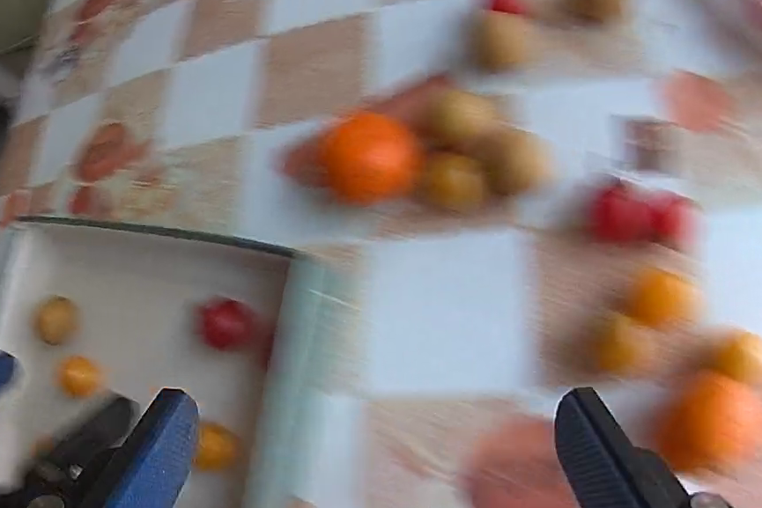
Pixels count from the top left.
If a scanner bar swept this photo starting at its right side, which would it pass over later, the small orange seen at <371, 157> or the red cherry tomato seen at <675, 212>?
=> The small orange.
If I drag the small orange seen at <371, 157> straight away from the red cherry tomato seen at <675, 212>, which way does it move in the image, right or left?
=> Left.
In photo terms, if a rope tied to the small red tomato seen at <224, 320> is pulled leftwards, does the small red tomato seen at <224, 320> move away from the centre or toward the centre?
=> Away from the centre.
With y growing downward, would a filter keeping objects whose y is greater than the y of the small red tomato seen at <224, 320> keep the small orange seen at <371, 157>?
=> No.
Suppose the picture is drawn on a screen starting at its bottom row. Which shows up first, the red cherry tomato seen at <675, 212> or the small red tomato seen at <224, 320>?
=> The small red tomato.
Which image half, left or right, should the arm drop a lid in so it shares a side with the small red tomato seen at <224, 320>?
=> Left.
